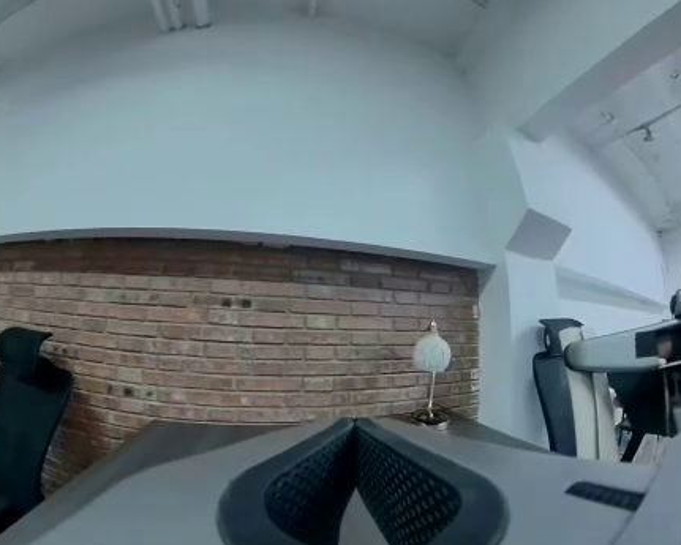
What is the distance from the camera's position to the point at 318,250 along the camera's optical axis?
3.073 feet

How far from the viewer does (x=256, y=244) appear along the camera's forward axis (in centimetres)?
89.1

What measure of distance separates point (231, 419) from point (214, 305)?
1.369 feet

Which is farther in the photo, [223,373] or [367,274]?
[367,274]

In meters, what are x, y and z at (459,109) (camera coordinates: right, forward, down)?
(0.671, 1.194, -0.975)

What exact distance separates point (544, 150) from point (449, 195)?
0.696 metres

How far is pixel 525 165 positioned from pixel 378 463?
4.266 feet

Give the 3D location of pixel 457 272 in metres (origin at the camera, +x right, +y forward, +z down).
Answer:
(0.552, 1.060, -0.009)

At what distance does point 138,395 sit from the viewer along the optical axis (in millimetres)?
661

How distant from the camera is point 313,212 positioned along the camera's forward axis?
32.35 inches

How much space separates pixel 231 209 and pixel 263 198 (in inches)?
4.38

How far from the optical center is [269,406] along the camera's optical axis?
76.2 cm

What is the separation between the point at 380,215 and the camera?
877 mm

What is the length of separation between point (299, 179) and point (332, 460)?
0.879 metres

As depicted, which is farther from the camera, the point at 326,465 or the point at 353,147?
the point at 353,147

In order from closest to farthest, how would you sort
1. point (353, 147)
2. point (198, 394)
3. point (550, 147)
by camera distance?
point (198, 394) → point (353, 147) → point (550, 147)

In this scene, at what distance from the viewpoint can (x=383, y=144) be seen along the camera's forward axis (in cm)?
97.0

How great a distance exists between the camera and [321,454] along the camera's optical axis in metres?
0.073

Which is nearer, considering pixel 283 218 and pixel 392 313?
pixel 283 218

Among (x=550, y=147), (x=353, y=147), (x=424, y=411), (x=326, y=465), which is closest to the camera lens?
(x=326, y=465)

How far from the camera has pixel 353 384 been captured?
0.844 meters

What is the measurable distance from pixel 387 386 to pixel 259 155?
39.73 inches

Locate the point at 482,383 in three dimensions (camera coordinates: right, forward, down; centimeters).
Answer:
(67.3, 94.0, 51.1)
